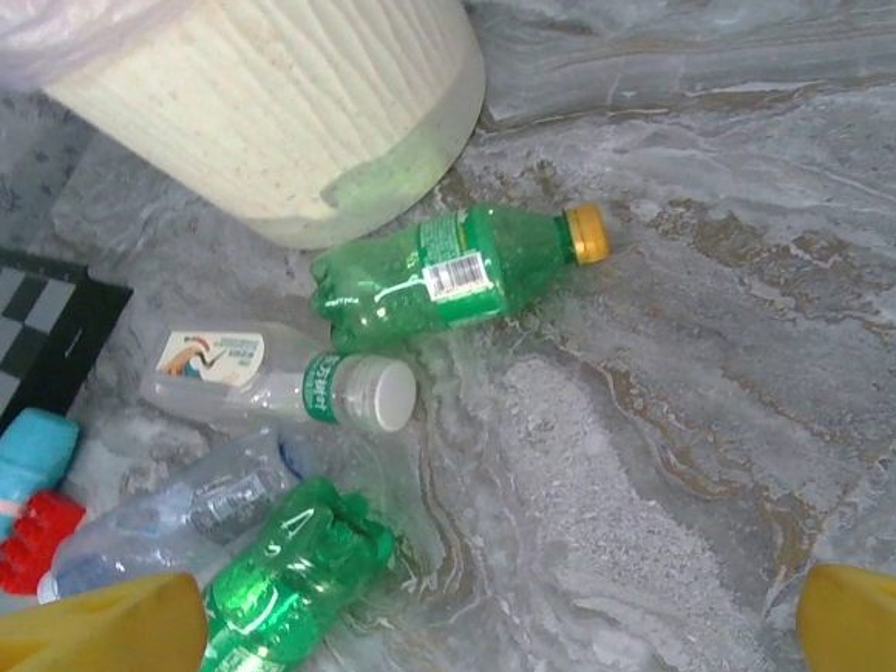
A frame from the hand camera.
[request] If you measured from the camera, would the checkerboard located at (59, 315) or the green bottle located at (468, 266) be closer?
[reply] the green bottle
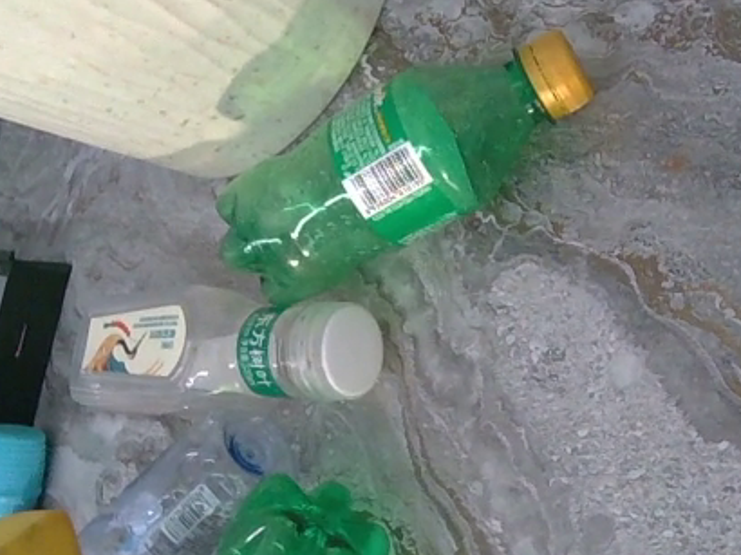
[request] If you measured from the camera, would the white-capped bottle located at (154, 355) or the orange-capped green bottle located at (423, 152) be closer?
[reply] the orange-capped green bottle
